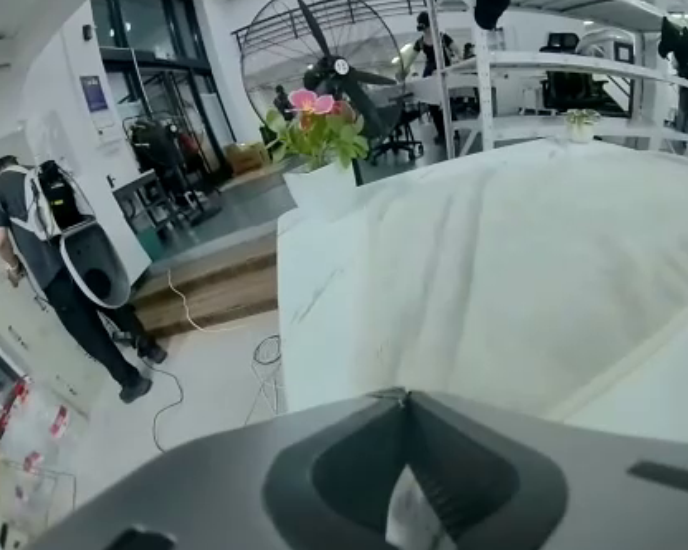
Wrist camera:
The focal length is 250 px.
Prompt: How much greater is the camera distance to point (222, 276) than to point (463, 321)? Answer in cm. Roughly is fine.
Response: Roughly 164 centimeters

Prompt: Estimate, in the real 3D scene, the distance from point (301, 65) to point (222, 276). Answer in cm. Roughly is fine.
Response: Roughly 141 centimeters

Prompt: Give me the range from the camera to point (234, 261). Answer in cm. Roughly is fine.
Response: Roughly 176 centimeters

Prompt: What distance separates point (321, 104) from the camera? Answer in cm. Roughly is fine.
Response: Roughly 27 centimeters

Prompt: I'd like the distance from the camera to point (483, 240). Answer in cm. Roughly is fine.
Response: Roughly 19 centimeters

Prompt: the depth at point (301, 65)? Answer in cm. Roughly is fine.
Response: Roughly 88 centimeters

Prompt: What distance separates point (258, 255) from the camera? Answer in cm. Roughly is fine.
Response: Roughly 171 centimeters

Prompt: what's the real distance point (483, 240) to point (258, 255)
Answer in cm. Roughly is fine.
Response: Roughly 168 centimeters

